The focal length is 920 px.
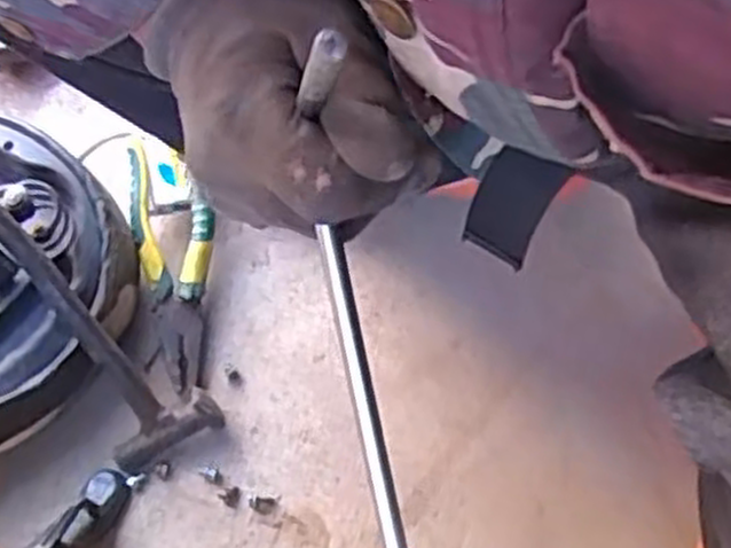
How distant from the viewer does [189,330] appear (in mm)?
638

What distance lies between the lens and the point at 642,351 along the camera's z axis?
0.626 meters

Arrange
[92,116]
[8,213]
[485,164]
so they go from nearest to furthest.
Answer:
1. [485,164]
2. [8,213]
3. [92,116]

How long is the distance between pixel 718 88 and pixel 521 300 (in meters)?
0.462

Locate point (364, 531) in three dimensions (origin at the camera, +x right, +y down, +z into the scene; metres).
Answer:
(0.000, 0.163, 0.587)

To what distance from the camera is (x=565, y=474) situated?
0.594 m

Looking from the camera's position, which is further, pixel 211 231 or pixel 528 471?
pixel 211 231

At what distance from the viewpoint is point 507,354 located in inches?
24.80

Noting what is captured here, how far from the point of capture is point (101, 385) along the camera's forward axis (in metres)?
0.625

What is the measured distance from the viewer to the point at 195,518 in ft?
1.954

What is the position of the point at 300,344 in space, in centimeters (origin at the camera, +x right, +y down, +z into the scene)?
(-4.6, 5.0, 64.8)

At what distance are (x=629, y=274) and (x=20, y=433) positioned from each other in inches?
16.78

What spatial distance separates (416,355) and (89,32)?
0.340 meters

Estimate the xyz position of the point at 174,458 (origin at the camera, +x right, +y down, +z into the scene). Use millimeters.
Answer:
(-127, 122, 611)

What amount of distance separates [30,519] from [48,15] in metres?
0.363

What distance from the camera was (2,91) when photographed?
0.786m

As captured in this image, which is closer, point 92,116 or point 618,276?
point 618,276

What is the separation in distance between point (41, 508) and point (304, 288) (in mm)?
230

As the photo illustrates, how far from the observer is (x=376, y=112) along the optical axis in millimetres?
290

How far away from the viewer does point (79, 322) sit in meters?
0.584

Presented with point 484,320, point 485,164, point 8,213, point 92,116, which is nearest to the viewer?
point 485,164

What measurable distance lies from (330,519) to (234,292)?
7.07 inches
